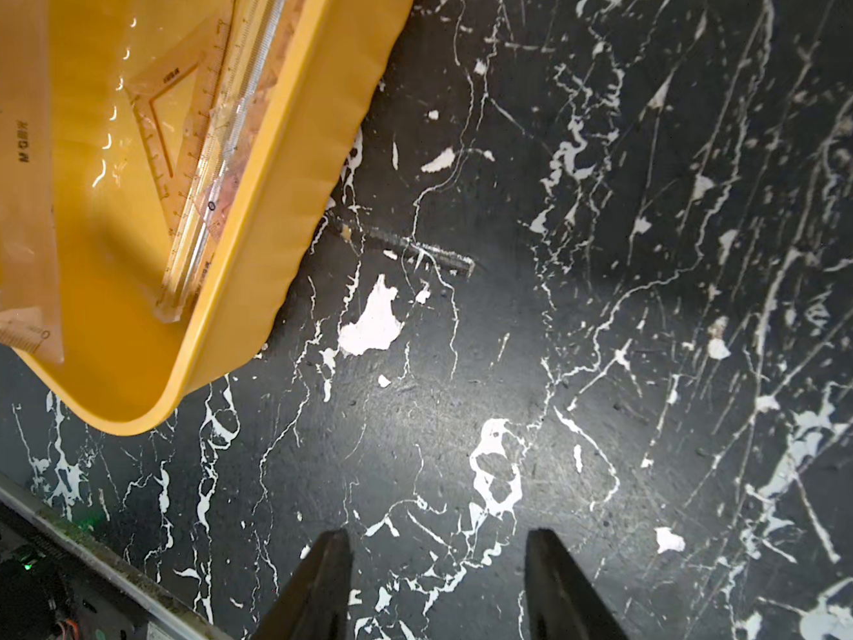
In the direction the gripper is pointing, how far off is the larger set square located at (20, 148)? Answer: About 0.152 m.
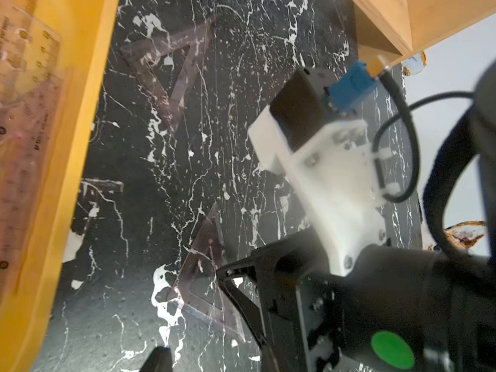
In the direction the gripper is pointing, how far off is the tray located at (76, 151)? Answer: About 0.044 m.
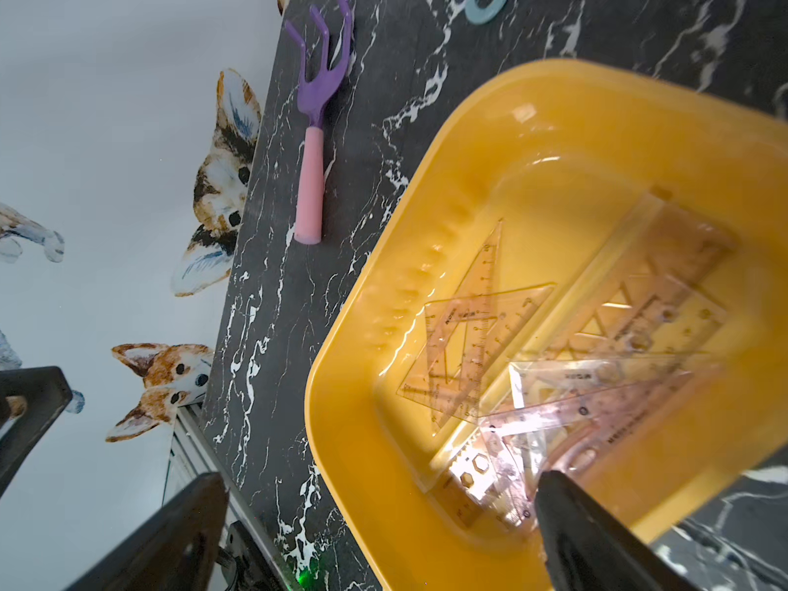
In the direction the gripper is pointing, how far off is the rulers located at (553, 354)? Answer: About 0.098 m.
